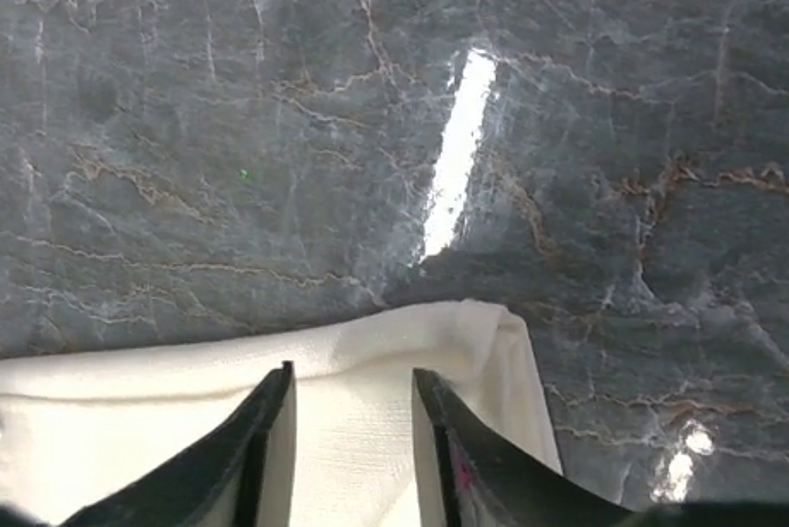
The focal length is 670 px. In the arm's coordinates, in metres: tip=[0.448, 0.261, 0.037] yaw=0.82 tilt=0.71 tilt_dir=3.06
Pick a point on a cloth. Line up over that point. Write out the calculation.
Cloth: at (84, 419)
Spot straight below the gripper: (390, 353)
Gap right in the image ≈ -0.115 m
Gap up in the image ≈ -0.047 m
Image right, in the arm's axes = (cos(yaw), sin(yaw)) = (cos(0.82), sin(0.82)) = (0.682, 0.731)
Image up, in the arm's axes = (-sin(yaw), cos(yaw)) = (-0.731, 0.682)
Move = gap right × image right + gap up × image up = -0.115 × (0.682, 0.731) + (-0.047) × (-0.731, 0.682) = (-0.044, -0.116) m
Goal = tip + move = (0.448, 0.261) + (-0.044, -0.116) = (0.404, 0.145) m
Distance to move = √((-0.044)² + (-0.116)²) = 0.124 m
Lined up already (within 0.02 m)? 0.124 ≥ 0.02, so no
